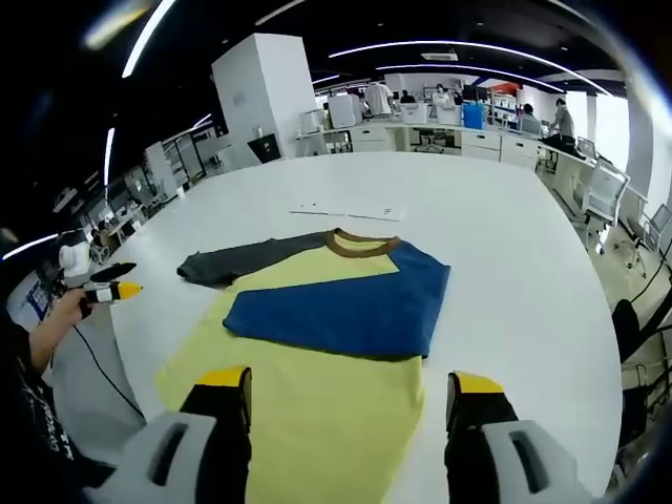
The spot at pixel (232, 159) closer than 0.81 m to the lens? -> No
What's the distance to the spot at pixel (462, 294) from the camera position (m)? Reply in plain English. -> Looking through the camera, the spot at pixel (462, 294) is about 0.275 m away.
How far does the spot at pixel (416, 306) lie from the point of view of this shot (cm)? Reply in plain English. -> Looking through the camera, the spot at pixel (416, 306) is about 27.2 cm away.
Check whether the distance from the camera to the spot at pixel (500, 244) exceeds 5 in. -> Yes
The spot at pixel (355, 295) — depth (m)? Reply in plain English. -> From the viewpoint of this photo, the spot at pixel (355, 295) is 0.303 m away.
